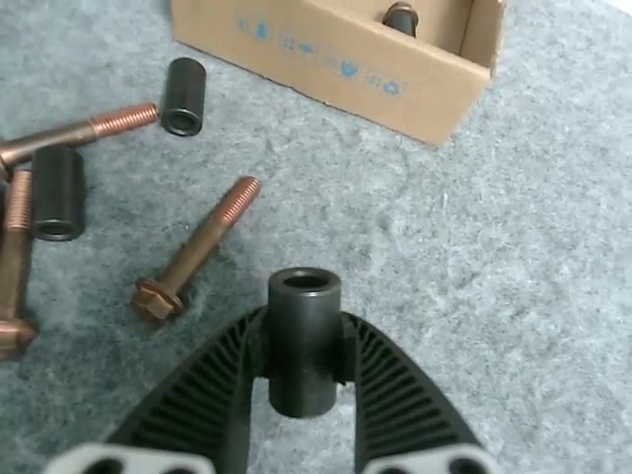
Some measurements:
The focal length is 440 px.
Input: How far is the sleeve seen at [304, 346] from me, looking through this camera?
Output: about 117 millimetres
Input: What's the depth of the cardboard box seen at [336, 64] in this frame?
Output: about 210 millimetres
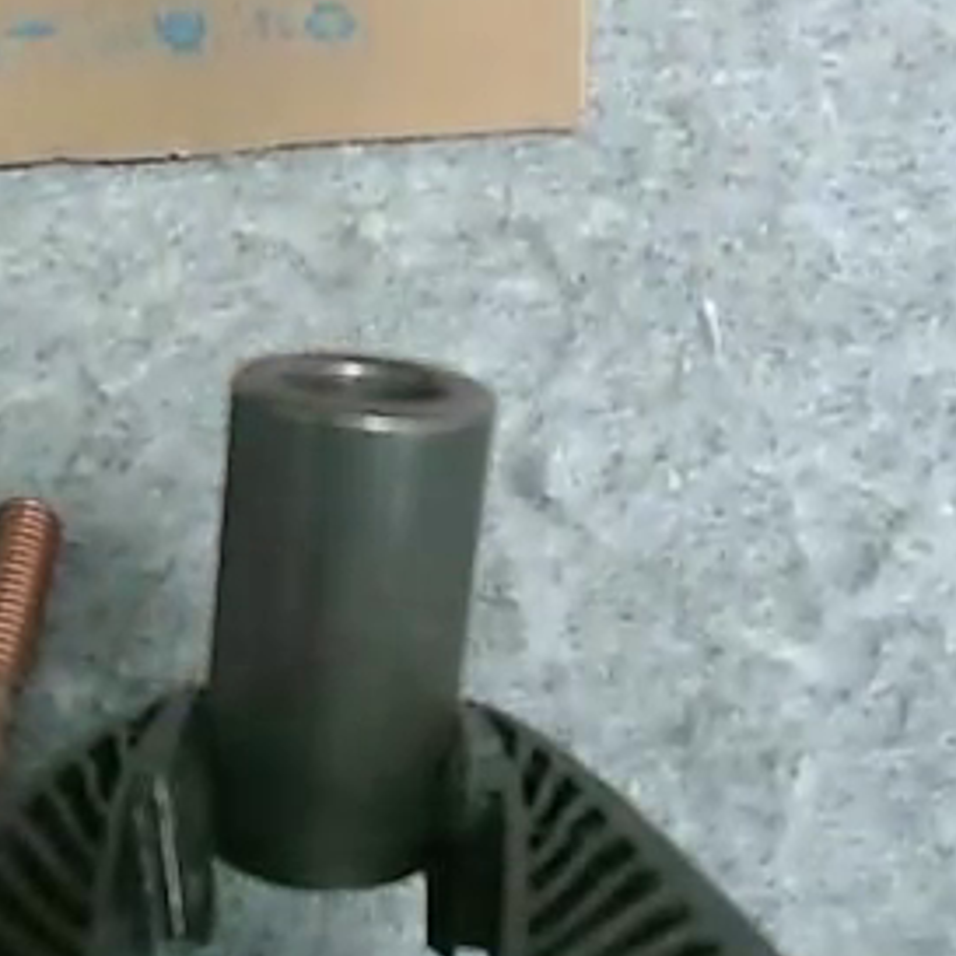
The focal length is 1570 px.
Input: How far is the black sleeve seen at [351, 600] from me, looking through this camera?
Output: about 106 millimetres
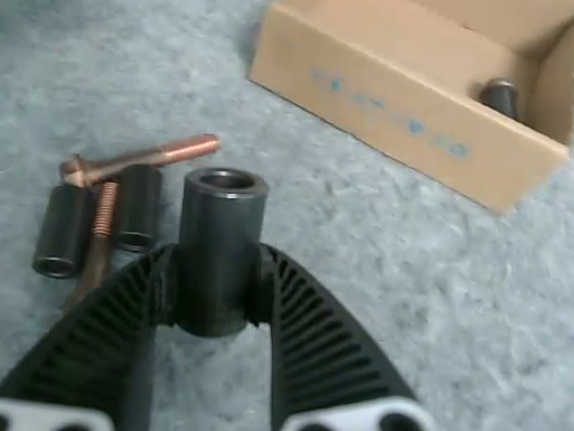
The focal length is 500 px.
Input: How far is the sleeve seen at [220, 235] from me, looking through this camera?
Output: about 110 millimetres
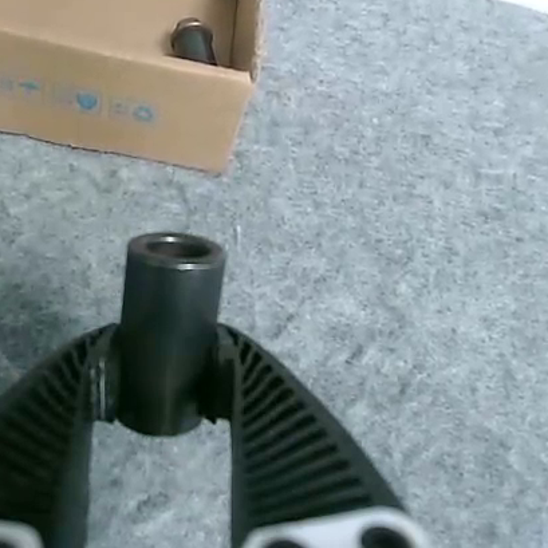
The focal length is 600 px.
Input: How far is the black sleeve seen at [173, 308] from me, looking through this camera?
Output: about 108 millimetres
